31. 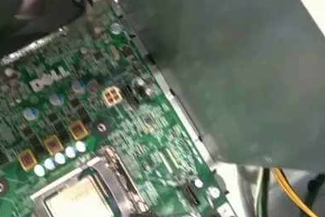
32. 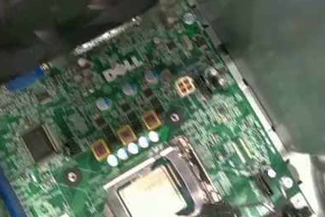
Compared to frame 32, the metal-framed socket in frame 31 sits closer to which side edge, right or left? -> left
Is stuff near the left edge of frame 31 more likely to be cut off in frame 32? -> no
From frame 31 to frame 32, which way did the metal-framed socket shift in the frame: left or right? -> right
